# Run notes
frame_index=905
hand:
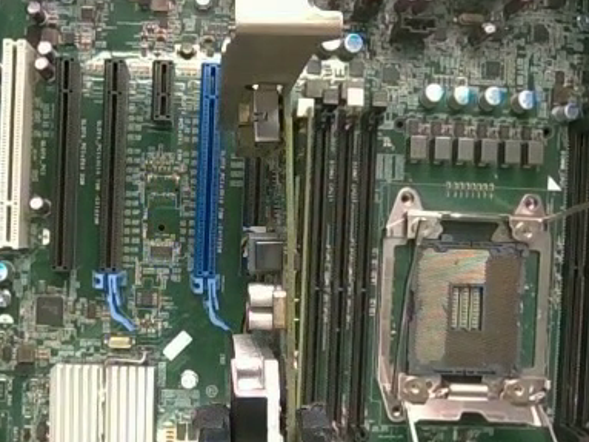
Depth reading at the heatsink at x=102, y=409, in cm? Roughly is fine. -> 25 cm
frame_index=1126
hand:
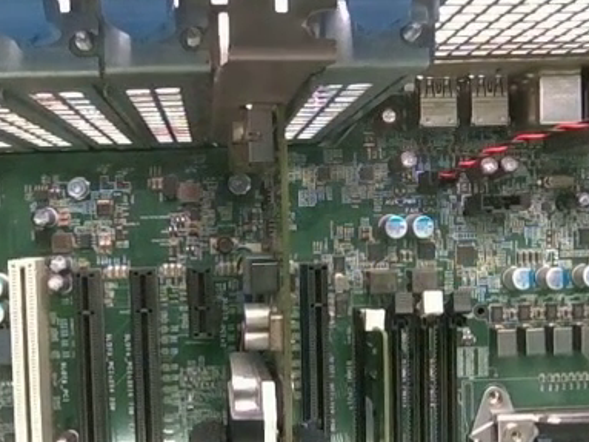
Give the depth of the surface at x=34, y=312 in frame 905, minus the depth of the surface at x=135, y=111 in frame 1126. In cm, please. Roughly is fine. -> 10 cm
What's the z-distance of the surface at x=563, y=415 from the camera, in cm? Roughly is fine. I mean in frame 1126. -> 23 cm
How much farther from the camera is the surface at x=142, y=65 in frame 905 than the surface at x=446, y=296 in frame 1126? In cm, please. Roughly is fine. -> 4 cm
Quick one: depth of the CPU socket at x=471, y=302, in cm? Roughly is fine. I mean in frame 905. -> 28 cm
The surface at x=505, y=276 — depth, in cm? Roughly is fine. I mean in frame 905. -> 28 cm
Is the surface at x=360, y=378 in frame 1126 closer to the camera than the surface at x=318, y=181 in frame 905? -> yep
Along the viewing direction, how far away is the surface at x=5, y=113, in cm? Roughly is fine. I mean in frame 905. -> 24 cm
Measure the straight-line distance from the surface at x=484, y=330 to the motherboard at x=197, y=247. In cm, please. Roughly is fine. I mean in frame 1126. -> 11 cm
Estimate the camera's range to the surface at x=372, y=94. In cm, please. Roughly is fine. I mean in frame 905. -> 26 cm
